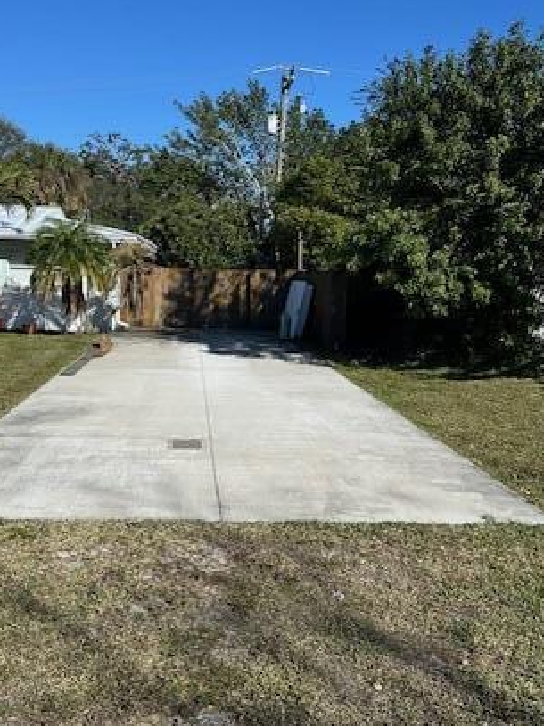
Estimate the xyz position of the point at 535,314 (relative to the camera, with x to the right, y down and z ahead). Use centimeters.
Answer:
(422, -76, 1287)

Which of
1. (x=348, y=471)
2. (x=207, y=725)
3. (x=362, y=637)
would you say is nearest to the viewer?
(x=207, y=725)

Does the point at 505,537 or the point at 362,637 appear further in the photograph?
the point at 505,537

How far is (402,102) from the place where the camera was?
12410 millimetres

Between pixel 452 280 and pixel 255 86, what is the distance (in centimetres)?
2386

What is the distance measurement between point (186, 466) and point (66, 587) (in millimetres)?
2347

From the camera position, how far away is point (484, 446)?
7.03 meters

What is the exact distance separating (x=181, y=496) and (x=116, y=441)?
167 cm

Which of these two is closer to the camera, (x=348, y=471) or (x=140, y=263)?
(x=348, y=471)

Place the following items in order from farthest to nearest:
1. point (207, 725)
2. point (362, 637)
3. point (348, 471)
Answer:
point (348, 471), point (362, 637), point (207, 725)

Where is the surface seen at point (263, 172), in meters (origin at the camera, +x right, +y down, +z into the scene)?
(-0.40, -7.89, 32.57)

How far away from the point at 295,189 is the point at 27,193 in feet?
32.7

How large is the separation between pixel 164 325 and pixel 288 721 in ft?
60.4

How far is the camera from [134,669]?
9.42 ft

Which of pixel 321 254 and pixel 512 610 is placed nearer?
pixel 512 610

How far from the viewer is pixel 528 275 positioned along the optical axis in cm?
1234

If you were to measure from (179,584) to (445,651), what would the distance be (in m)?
1.26

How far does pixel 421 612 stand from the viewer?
11.6 ft

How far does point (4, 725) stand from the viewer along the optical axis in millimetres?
2477

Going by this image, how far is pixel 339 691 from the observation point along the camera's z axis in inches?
111

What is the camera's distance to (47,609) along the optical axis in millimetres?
3332

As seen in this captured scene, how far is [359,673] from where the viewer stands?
296 cm

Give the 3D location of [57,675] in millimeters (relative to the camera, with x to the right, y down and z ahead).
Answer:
(-791, 1154, 2791)
